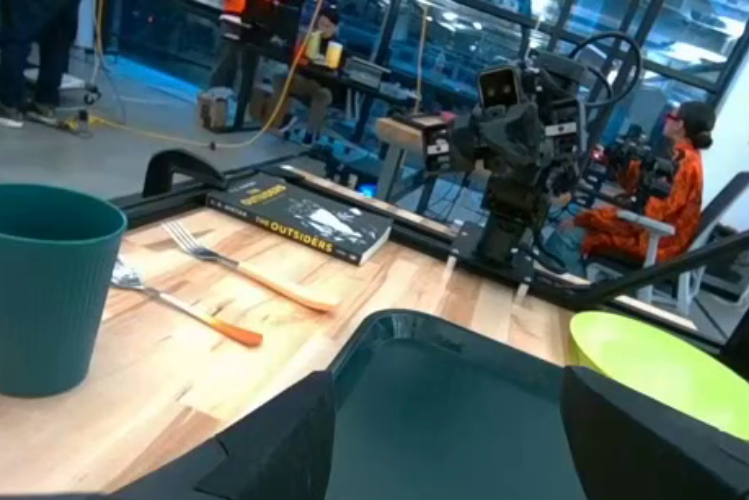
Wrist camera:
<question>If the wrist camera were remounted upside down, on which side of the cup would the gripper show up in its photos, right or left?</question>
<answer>left</answer>
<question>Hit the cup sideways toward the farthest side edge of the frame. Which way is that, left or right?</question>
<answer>right</answer>
